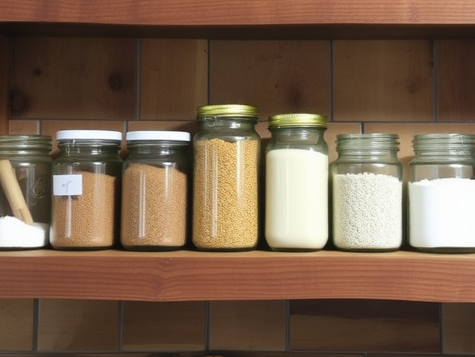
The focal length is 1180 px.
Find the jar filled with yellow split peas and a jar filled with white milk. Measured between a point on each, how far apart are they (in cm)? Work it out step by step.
Jar filled with yellow split peas: at (226, 178), depth ≈ 139.1 cm
Jar filled with white milk: at (297, 182), depth ≈ 139.5 cm
Gap across the image ≈ 8.3 cm
Depth gap = 139.5 - 139.1 = 0.4 cm
Distance = √(gap across the image² + depth gap²) = √(8.3² + 0.4²) = 8.3 cm
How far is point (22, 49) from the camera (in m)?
1.57
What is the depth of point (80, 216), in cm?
139.5
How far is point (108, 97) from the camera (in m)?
1.57
